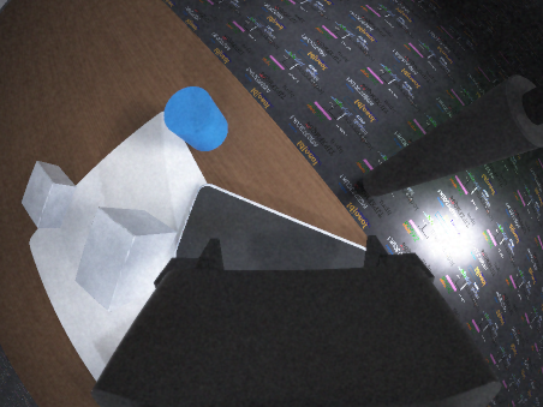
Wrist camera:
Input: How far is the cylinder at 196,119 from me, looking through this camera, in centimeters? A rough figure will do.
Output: 17 cm
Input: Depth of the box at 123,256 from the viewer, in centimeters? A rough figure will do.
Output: 15 cm
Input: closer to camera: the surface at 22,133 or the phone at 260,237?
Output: the phone at 260,237
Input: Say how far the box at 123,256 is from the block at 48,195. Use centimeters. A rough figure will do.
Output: 14 cm
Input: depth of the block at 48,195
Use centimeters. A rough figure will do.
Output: 19 cm
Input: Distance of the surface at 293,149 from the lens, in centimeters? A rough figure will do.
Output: 21 cm
